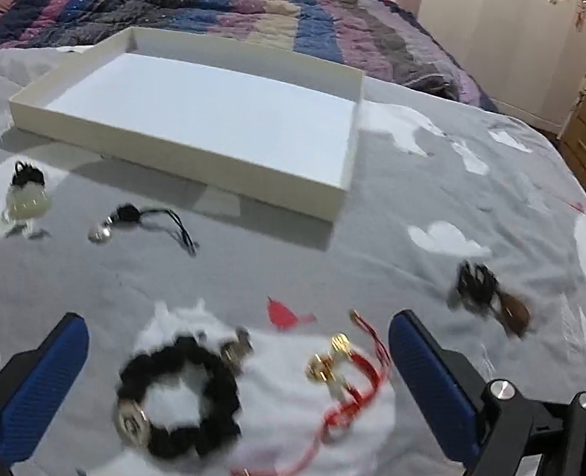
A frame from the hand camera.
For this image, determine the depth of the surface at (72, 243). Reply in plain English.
I'd estimate 0.216m.

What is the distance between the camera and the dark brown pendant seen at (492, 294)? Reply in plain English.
Depth: 0.246m.

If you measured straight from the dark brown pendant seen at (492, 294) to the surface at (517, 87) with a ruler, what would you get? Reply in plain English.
My estimate is 2.726m.

